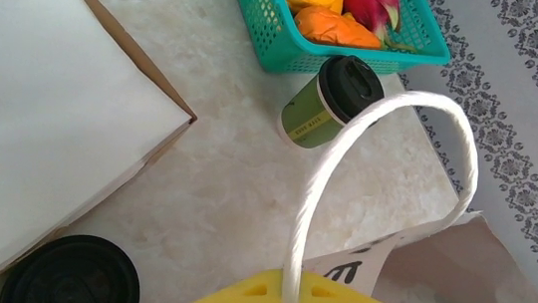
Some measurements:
Operator: If I tell the robot to shift its gripper rightward in the camera frame, will that help it reach the black lid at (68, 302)?
Robot: no
Operator: Counting everything to the gripper's left as seen by the camera, is the black lid one of the things counted?
Robot: yes
